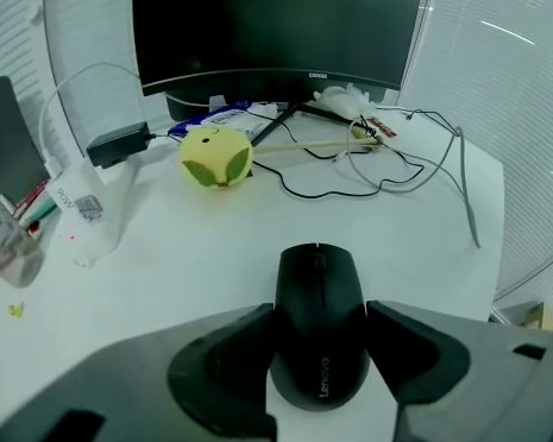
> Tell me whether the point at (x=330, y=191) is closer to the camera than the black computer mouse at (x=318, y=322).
no
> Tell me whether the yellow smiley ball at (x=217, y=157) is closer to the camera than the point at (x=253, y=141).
yes
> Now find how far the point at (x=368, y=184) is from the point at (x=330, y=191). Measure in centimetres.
approximately 6.5 centimetres
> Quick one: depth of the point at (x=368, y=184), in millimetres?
approximately 235 millimetres
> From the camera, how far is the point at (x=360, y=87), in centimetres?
approximately 47.0 centimetres
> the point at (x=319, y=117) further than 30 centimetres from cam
yes
